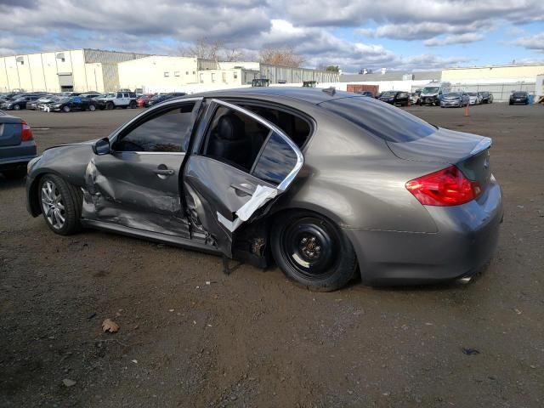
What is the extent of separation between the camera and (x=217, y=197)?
11.4 feet

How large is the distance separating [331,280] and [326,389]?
109 cm

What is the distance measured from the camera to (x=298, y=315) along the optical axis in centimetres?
317

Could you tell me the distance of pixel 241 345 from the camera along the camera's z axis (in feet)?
9.34

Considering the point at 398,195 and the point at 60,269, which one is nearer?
the point at 398,195

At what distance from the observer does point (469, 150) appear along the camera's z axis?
3.27 metres

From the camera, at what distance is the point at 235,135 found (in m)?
3.75

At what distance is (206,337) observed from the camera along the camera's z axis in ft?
9.64

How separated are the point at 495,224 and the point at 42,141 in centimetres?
1455

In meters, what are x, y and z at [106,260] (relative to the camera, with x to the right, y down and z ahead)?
(-1.60, 0.55, 4.21)

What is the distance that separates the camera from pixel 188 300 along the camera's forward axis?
3.43 meters

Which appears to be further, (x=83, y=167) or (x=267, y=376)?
(x=83, y=167)

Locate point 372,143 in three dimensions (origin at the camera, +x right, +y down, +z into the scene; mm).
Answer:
(746, -450, 3225)

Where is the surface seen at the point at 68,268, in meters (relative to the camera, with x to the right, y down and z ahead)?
(-1.89, 0.60, 4.04)

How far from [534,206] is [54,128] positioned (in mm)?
19931

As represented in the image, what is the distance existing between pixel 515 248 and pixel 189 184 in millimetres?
3199

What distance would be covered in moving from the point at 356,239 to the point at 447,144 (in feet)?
3.75

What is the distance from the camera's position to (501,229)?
487 centimetres

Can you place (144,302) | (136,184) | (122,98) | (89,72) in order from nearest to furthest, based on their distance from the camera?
(144,302) < (136,184) < (122,98) < (89,72)

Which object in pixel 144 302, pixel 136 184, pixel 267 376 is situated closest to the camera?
pixel 267 376

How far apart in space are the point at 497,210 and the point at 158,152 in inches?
113

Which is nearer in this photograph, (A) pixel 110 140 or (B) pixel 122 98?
(A) pixel 110 140

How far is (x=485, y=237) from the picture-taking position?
3.07m
